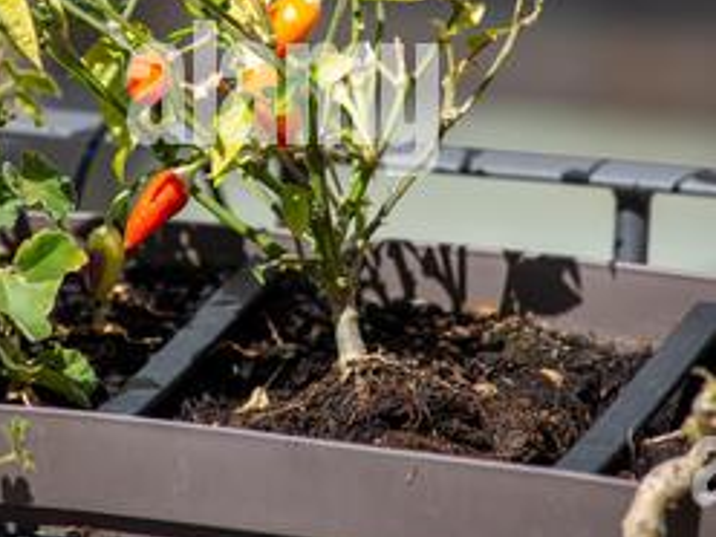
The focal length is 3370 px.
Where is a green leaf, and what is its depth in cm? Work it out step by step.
Location: (36, 281)
Endpoints: (12, 321), (64, 235)
Span in the image = sqrt((64 - 12)^2 + (321 - 235)^2) = 100 px
True span: about 3.3 cm
Depth = focal length * true span / span in the image = 3370 * 3.3 / 100 = 111.2 cm
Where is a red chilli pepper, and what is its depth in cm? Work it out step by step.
Location: (157, 206)
Endpoints: (125, 246), (180, 177)
Span in the image = sqrt((180 - 125)^2 + (246 - 177)^2) = 88 px
True span: about 3.1 cm
Depth = focal length * true span / span in the image = 3370 * 3.1 / 88 = 118.7 cm
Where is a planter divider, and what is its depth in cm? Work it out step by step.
Location: (186, 347)
Endpoints: (119, 414), (255, 275)
Span in the image = sqrt((255 - 119)^2 + (414 - 275)^2) = 194 px
True span: about 6.8 cm
Depth = focal length * true span / span in the image = 3370 * 6.8 / 194 = 118.1 cm
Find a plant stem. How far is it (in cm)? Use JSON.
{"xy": [518, 10], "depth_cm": 114.4}
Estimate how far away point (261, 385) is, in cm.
119.2
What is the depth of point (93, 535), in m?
1.061
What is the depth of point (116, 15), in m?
1.130
